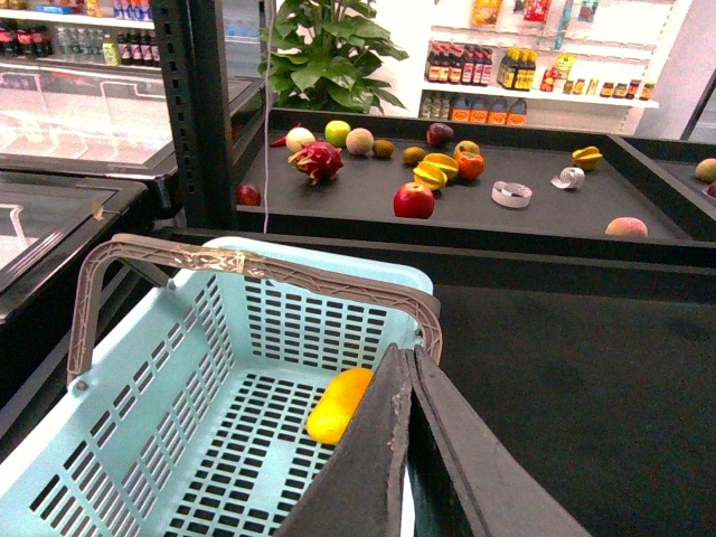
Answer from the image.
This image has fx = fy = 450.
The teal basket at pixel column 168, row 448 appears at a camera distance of 48.1cm.
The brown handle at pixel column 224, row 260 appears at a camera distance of 32.4cm.
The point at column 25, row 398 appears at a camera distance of 49.4cm.
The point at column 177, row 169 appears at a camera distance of 82.8cm.
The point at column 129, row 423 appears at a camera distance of 41.3cm.
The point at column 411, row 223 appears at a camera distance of 91.3cm.
